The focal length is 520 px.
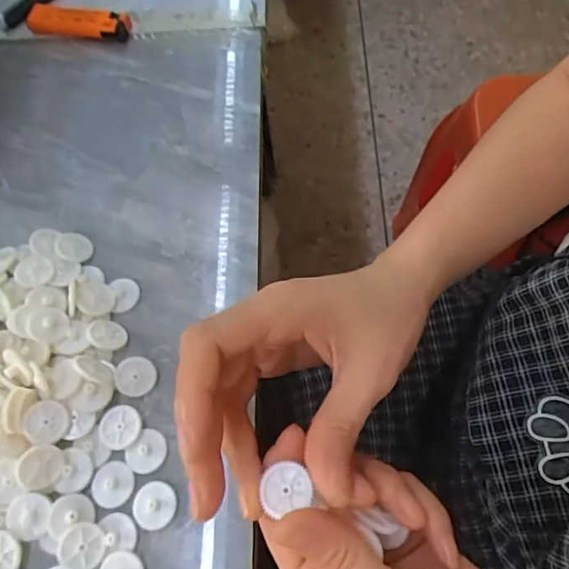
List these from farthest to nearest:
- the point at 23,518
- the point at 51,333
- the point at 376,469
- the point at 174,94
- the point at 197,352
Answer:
the point at 174,94 > the point at 51,333 > the point at 23,518 > the point at 376,469 > the point at 197,352

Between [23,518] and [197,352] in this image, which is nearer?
[197,352]

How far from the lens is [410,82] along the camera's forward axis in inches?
56.28

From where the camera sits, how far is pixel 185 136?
366 mm

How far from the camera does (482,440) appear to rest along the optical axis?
28.6 centimetres

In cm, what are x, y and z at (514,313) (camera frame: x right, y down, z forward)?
(12.7, 1.6, 28.5)

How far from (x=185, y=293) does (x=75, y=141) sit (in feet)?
0.503

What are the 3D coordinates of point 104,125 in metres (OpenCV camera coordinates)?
(-0.132, -0.116, 0.376)

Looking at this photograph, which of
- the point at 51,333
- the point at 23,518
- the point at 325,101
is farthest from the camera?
the point at 325,101

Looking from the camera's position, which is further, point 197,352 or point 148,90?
point 148,90

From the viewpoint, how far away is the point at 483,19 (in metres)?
1.520

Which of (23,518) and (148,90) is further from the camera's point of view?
(148,90)

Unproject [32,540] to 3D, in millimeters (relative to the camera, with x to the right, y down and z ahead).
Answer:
(-123, 125, 260)

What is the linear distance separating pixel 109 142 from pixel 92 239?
3.14 inches

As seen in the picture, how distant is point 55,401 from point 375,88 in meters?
1.378

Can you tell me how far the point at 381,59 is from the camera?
1498 millimetres

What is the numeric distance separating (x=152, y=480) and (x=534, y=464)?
19.8 cm

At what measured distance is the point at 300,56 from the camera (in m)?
1.482

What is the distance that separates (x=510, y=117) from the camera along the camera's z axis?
33.8cm

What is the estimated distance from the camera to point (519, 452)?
0.909 ft

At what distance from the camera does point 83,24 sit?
0.408 meters

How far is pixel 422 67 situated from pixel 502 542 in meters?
1.436
